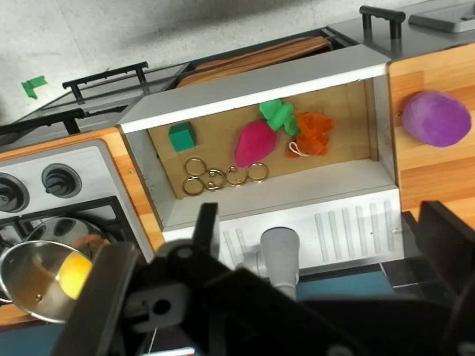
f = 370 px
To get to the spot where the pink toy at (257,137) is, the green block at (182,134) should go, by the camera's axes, 109mm to the right, 5mm down and 10mm back.
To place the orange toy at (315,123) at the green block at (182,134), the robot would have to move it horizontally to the left in the image.
